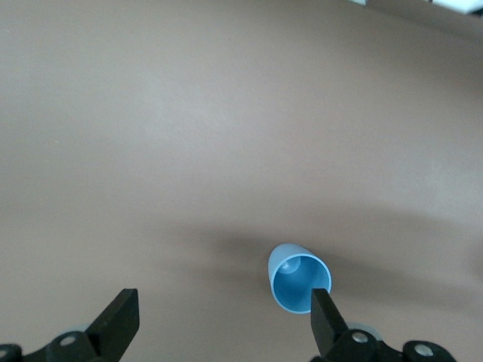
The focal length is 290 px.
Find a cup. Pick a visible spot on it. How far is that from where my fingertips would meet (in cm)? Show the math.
Where the fingertips would meet: at (225, 294), depth ~ 16.4 cm
Cup: at (298, 279), depth ~ 45.3 cm
Forward = object depth - fingertip depth = 45.3 - 16.4 = 28.9 cm
Right of the fingertips ~ 9.5 cm
Down from the fingertips ~ 8.6 cm
Straight-line distance = sqrt(forward**2 + right**2 + down**2) = sqrt(28.9**2 + 9.5**2 + 8.6**2) = 31.6 cm
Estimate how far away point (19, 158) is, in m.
0.445
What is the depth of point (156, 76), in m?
0.447
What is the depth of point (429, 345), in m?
0.095
